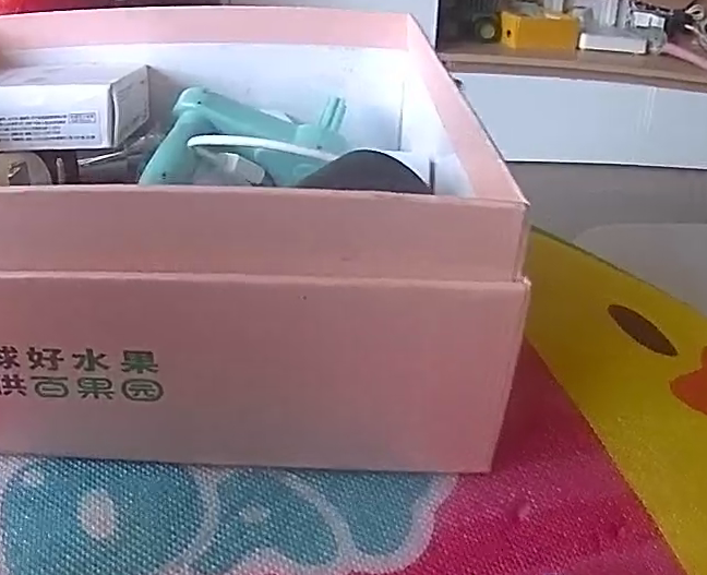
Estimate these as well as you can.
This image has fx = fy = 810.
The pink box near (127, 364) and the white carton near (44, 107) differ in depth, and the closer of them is the pink box.
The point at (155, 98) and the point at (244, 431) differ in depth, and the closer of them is the point at (244, 431).
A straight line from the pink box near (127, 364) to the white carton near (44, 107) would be 142 millimeters long.
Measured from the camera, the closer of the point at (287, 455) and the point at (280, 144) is the point at (287, 455).
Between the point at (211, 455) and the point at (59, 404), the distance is 36 millimeters.
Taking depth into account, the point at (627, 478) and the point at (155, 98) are 236 millimeters apart.
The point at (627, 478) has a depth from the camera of 188 millimeters.
